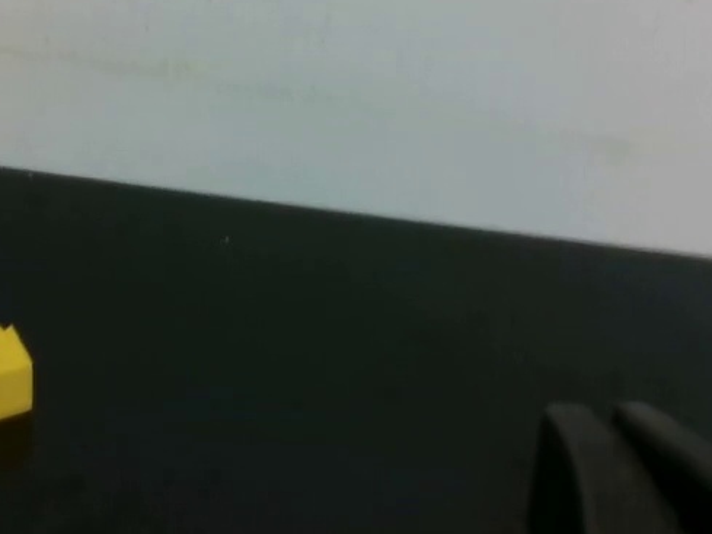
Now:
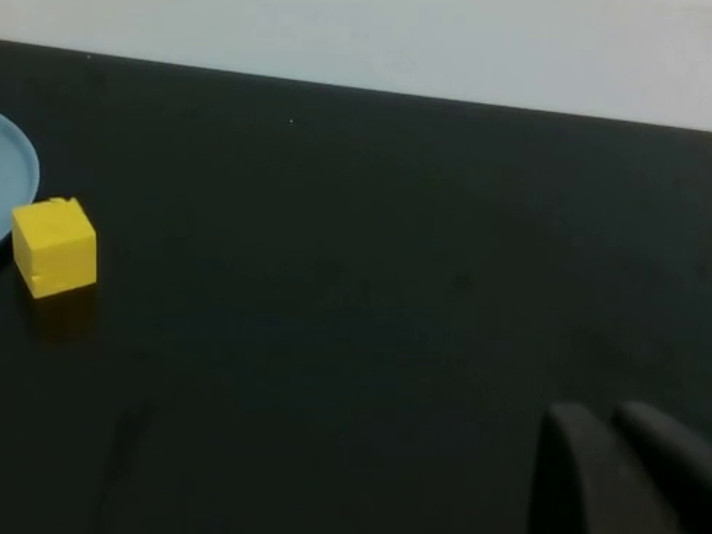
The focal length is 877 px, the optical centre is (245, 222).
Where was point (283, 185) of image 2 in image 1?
[217, 303]
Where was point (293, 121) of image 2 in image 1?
[228, 238]
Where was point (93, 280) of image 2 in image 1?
[29, 407]
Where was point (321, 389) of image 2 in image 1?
[249, 515]
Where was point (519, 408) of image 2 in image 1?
[438, 529]
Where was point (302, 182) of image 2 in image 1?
[235, 300]
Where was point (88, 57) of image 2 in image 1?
[30, 175]
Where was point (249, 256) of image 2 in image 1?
[183, 378]
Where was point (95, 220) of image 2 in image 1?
[32, 348]
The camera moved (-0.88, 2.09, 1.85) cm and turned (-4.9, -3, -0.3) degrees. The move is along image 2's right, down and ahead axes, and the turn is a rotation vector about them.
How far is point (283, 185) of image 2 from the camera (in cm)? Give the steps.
Same point in image 1: (217, 303)
Lens distortion: small
Corrected for the turn = (217, 303) rotated by (4.9, 3, 0.3) degrees = (263, 228)
Disparity in y = 228 - 185 = 43 px
Pixels from centre = 228 - 222 = 6 px
Depth = (focal length * move down - pixels from centre * move ahead) / disparity = (877 * 2.09 - 6 * 1.85) / 43 = (1832.93 - 11.1) / 43 = 1821.83 / 43 = 42.4 cm
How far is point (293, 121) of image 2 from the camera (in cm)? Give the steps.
Same point in image 1: (228, 238)
Lens distortion: small
Corrected for the turn = (228, 238) rotated by (4.9, 3, 0.3) degrees = (274, 163)
Disparity in y = 163 - 121 = 42 px
Pixels from centre = 163 - 222 = -59 px
Depth = (focal length * move down - pixels from centre * move ahead) / disparity = (877 * 2.09 - (-59) * 1.85) / 42 = (1832.93 - (-109.15)) / 42 = 1942.08 / 42 = 46.2 cm
